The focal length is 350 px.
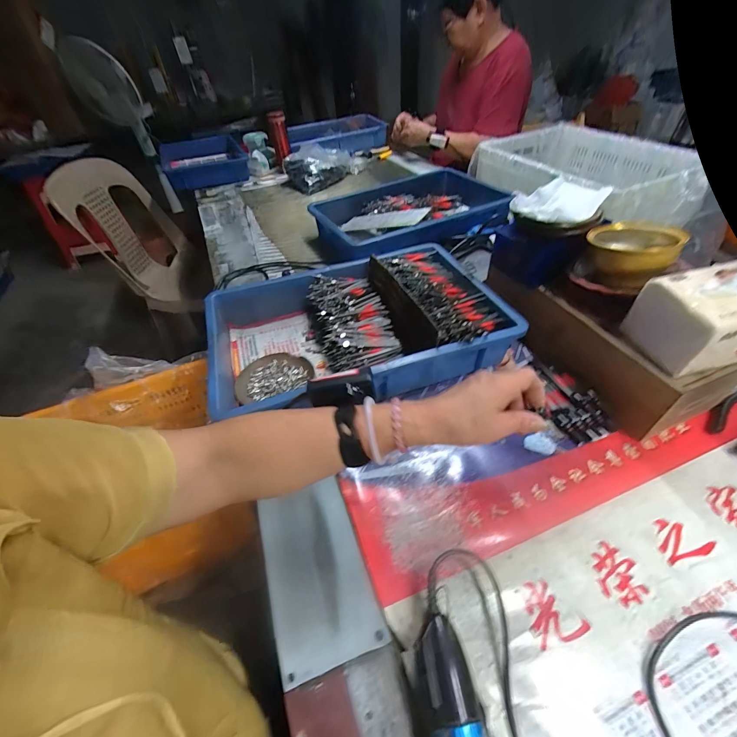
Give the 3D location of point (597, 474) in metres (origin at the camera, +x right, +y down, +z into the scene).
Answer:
(0.271, 0.125, 0.408)

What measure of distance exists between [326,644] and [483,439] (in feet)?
0.747

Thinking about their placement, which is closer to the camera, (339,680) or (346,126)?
(339,680)

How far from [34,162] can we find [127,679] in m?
2.713

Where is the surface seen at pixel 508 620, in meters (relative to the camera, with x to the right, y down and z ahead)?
(0.126, 0.229, 0.313)

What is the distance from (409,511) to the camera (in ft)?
1.266

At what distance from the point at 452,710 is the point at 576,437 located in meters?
0.319

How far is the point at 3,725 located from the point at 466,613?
307mm

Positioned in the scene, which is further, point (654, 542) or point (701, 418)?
point (701, 418)

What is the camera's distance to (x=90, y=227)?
1.165 meters

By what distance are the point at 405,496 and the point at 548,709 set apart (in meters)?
0.202

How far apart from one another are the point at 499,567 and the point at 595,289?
0.350 metres

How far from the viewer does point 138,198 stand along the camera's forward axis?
1283mm

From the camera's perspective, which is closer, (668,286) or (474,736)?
(474,736)

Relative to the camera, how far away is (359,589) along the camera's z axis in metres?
0.328

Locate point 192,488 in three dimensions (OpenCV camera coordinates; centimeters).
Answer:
(-15.2, 10.3, 29.7)

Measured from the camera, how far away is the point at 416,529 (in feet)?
1.225

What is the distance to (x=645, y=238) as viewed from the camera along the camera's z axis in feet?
1.456

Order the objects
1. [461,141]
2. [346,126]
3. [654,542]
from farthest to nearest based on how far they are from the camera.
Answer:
[346,126] > [461,141] > [654,542]

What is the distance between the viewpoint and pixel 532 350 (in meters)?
0.555

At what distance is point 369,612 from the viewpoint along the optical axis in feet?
1.038

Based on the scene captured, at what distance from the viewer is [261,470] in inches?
12.47

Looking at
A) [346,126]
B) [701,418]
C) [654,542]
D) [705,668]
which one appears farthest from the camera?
[346,126]
